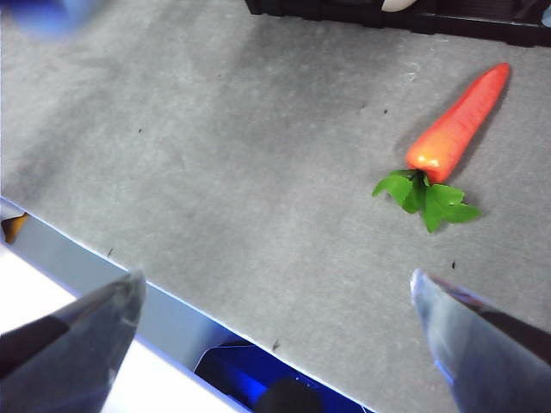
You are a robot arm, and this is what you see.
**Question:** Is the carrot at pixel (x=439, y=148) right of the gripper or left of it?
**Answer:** Right

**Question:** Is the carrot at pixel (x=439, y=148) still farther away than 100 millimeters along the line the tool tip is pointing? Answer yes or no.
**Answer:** Yes

